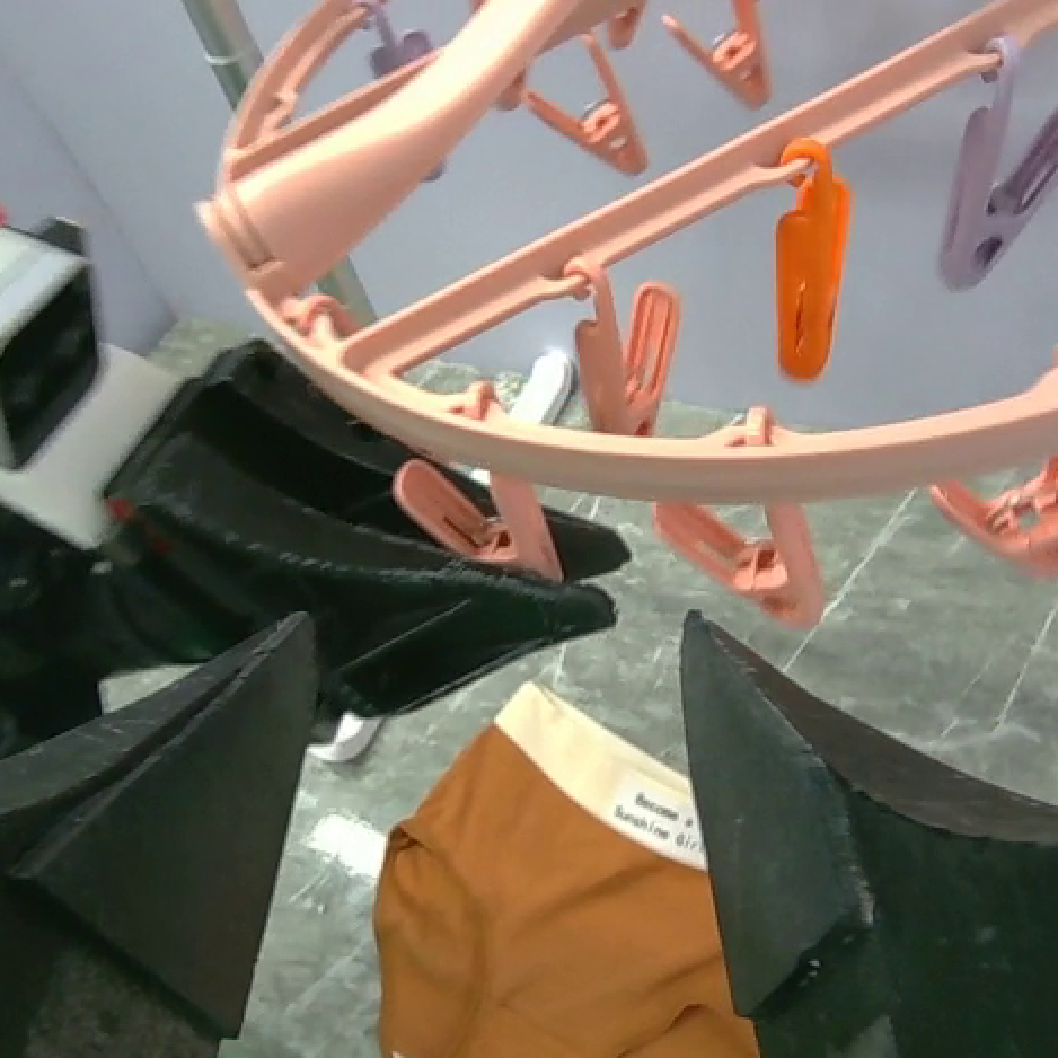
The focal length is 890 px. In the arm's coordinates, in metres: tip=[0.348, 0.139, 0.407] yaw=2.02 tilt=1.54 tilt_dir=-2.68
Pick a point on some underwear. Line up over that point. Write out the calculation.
Underwear: pixel (549, 946)
Going straight down, the gripper lands at: (711, 1027)
Gap right in the picture ~ -0.084 m
Gap up in the picture ~ 0.043 m
Picture right, in the arm's axes = (cos(yaw), sin(yaw)) = (cos(2.02), sin(2.02)) = (-0.434, 0.901)
Picture up, in the arm's axes = (-sin(yaw), cos(yaw)) = (-0.901, -0.434)
Move = gap right * picture right + gap up * picture up = -0.084 * (-0.434, 0.901) + 0.043 * (-0.901, -0.434) = (-0.002, -0.094) m
New position = tip + move = (0.348, 0.139) + (-0.002, -0.094) = (0.346, 0.045) m
Distance to move = sqrt((-0.002)**2 + (-0.094)**2) = 0.094 m
Lined up already (within 0.02 m)? 0.094 >= 0.02, so no
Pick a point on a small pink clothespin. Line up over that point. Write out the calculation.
Small pink clothespin: pixel (770, 569)
Going straight down, the gripper lands at: (711, 1027)
Gap right in the picture ~ 0.050 m
Gap up in the picture ~ 0.049 m
Picture right, in the arm's axes = (cos(yaw), sin(yaw)) = (cos(2.02), sin(2.02)) = (-0.434, 0.901)
Picture up, in the arm's axes = (-sin(yaw), cos(yaw)) = (-0.901, -0.434)
Move = gap right * picture right + gap up * picture up = 0.050 * (-0.434, 0.901) + 0.049 * (-0.901, -0.434) = (-0.066, 0.024) m
New position = tip + move = (0.348, 0.139) + (-0.066, 0.024) = (0.282, 0.163) m
Distance to move = sqrt((-0.066)**2 + 0.024**2) = 0.070 m
Lined up already (within 0.02 m)? 0.070 >= 0.02, so no
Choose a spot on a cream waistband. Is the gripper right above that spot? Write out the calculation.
Cream waistband: pixel (605, 772)
Going straight down, the gripper lands at: (711, 1027)
Gap right in the picture ~ -0.048 m
Gap up in the picture ~ 0.138 m
Picture right, in the arm's axes = (cos(yaw), sin(yaw)) = (cos(2.02), sin(2.02)) = (-0.434, 0.901)
Picture up, in the arm's axes = (-sin(yaw), cos(yaw)) = (-0.901, -0.434)
Move = gap right * picture right + gap up * picture up = -0.048 * (-0.434, 0.901) + 0.138 * (-0.901, -0.434) = (-0.104, -0.103) m
New position = tip + move = (0.348, 0.139) + (-0.104, -0.103) = (0.244, 0.036) m
Distance to move = sqrt((-0.104)**2 + (-0.103)**2) = 0.146 m
Lined up (within 0.02 m)? 0.146 >= 0.02, so no
